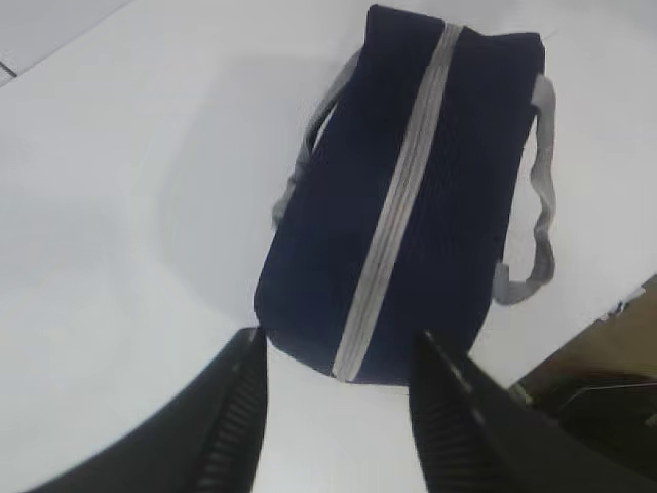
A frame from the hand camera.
Question: how far is the bag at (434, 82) off the gripper line vertically in the hand cam
[centimetres]
Answer: Up: 4.8 cm.

Question: Forward gap along the gripper's pointing direction between gripper tips and the bag, in centimetres?
Answer: 18.8 cm.

Question: What lateral offset do the fingertips have to make up to be aligned with the bag, in centimetres?
Answer: Right: 5.5 cm.

Question: I'm aiming for the grey webbing handle at (509, 292): left or right from here?
Answer: Right.

Question: Ignoring left-right and up-down, how far ahead of the fingers along the approach axis is the grey webbing handle at (509, 292), in centimetres?
Answer: 19.4 cm.

